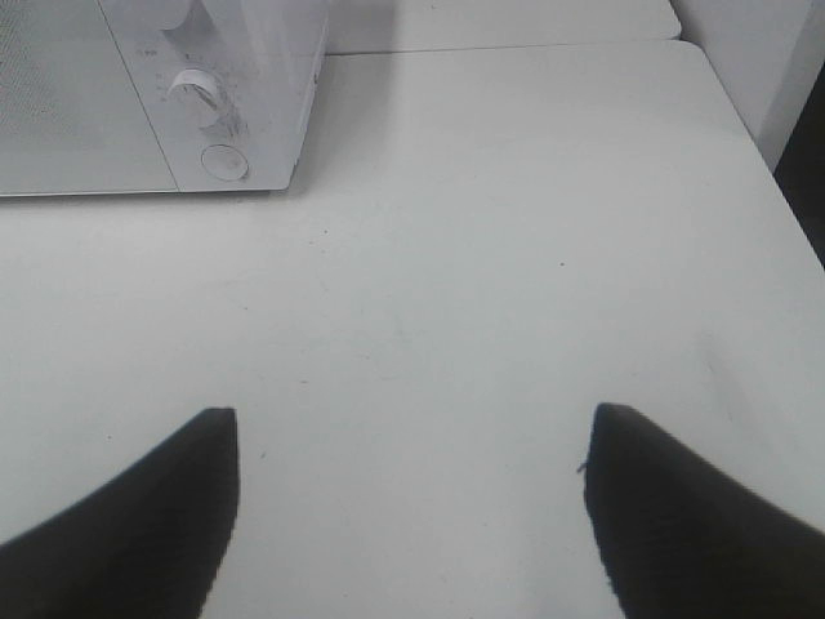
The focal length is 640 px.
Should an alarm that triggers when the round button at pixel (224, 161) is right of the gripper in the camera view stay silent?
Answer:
yes
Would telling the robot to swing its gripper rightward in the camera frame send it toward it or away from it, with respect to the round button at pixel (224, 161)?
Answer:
away from it
